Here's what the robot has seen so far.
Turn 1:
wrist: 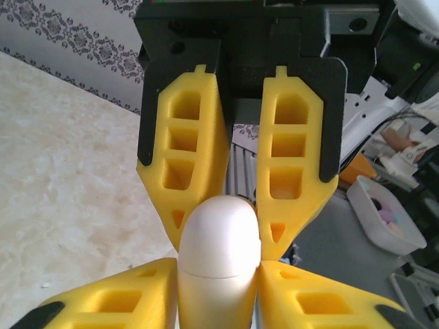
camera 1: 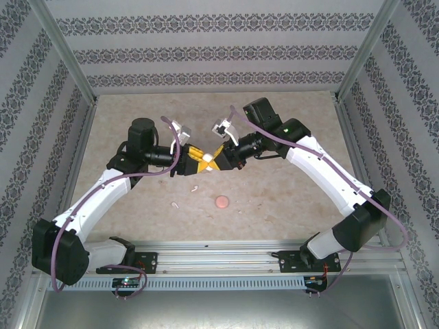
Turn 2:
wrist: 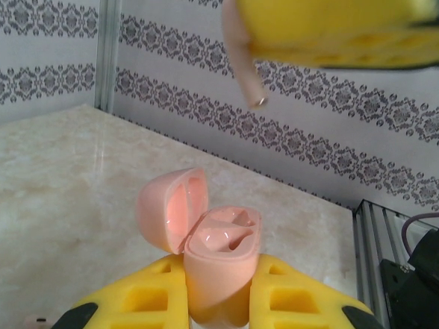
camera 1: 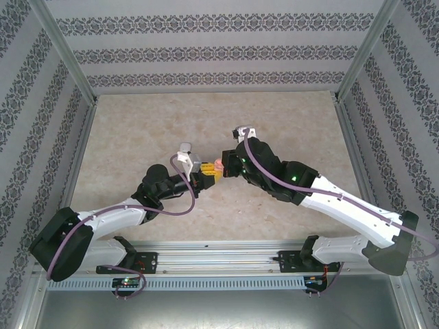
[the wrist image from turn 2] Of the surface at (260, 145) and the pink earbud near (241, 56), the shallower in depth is the pink earbud near (241, 56).
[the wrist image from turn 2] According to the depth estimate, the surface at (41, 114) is 675 millimeters from the camera.
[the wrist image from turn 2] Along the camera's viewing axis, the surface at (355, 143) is 642 millimeters out.
